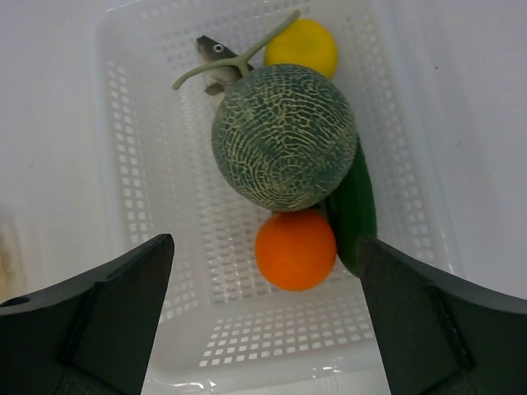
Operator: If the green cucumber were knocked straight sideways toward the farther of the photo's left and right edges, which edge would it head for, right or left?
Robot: Left
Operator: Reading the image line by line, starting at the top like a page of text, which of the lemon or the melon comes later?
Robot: The melon
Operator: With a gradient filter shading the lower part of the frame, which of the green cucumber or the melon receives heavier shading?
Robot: The green cucumber
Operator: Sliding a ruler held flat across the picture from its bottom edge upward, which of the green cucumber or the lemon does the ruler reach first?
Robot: The green cucumber
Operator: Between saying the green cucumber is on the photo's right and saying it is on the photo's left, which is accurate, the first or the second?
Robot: The first
